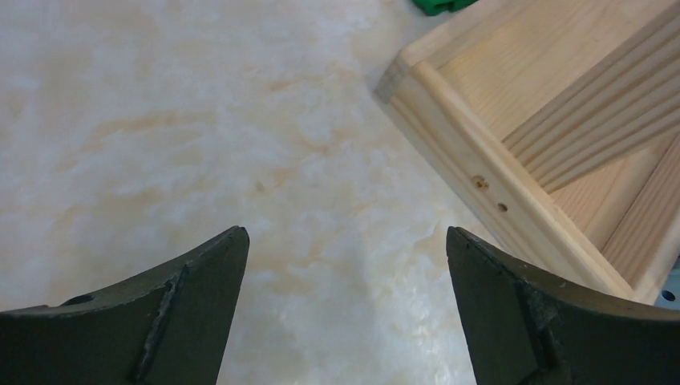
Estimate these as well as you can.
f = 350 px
range the surface at (423,26) to the surface at (105,110) ... 268 mm
the surface at (105,110) depth ... 220 mm
the surface at (393,333) → the surface at (327,281) length ... 54 mm
the surface at (423,26) depth value ... 320 mm
shallower of the surface at (54,198) and the surface at (495,364) ... the surface at (495,364)
direct distance the surface at (357,64)–the surface at (495,364) ... 244 mm
the surface at (393,333) distance to camera ... 223 mm
